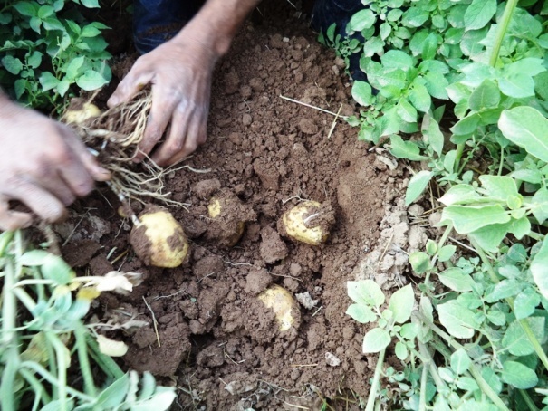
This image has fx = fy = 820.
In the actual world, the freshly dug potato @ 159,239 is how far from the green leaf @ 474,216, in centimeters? 35.0
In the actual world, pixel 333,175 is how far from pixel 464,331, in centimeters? 28.0
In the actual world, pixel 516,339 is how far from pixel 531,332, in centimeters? 1.9
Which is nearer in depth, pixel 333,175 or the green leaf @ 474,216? green leaf @ 474,216
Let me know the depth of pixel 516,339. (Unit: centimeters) 85.7
